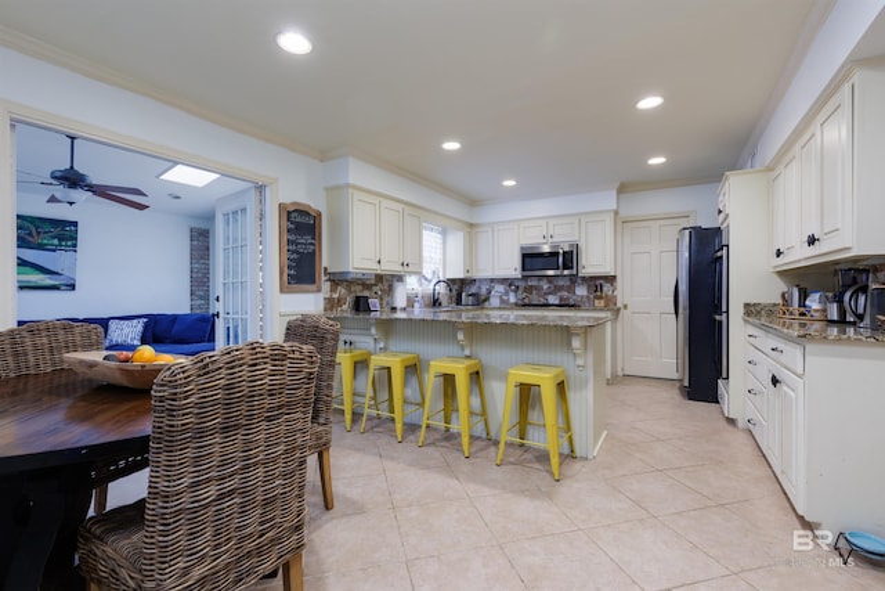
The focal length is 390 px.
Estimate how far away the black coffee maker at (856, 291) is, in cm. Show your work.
Edges: (853, 266), (848, 321)
Real span: about 31.8 cm
Span in the image = sqrt((853 - 848)^2 + (321 - 266)^2) = 55 px
Depth = focal length * real span / span in the image = 390 * 31.8 / 55 = 225.5 cm
